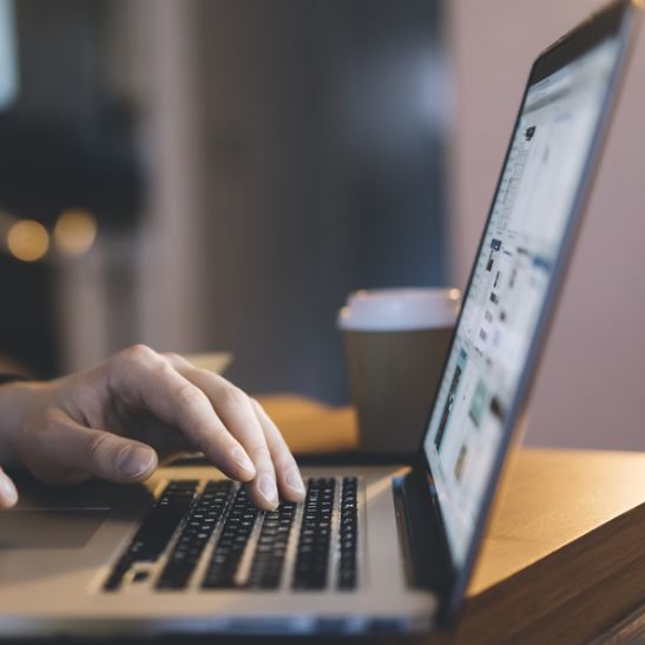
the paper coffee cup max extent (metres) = 0.104
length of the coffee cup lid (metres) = 0.076
